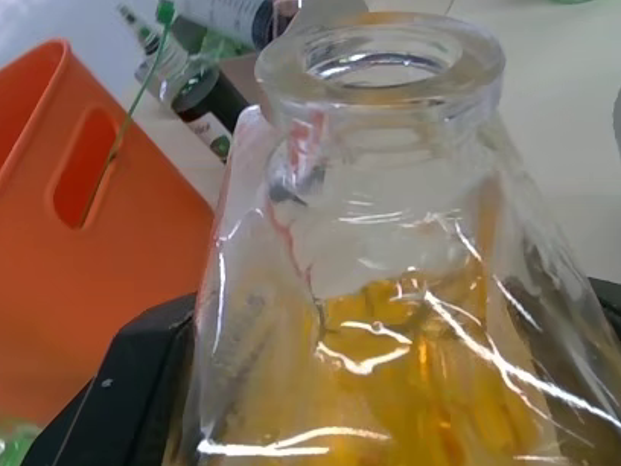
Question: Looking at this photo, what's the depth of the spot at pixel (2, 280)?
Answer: ~254 mm

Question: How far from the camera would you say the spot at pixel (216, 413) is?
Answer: ~63 mm

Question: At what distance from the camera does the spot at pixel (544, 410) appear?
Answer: ~61 mm

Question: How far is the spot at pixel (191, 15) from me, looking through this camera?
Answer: ~492 mm

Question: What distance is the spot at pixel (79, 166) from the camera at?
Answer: ~298 mm

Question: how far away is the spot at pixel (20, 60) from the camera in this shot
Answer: ~344 mm

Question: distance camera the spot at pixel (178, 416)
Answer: ~64 mm

